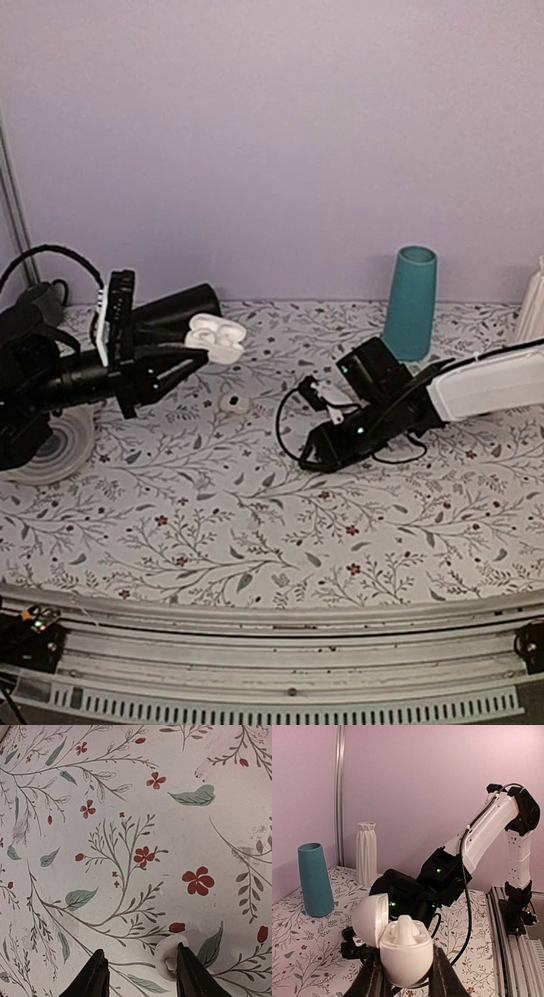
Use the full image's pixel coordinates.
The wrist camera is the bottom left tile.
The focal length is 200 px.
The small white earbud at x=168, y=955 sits 2.2 cm from the gripper's fingertips.
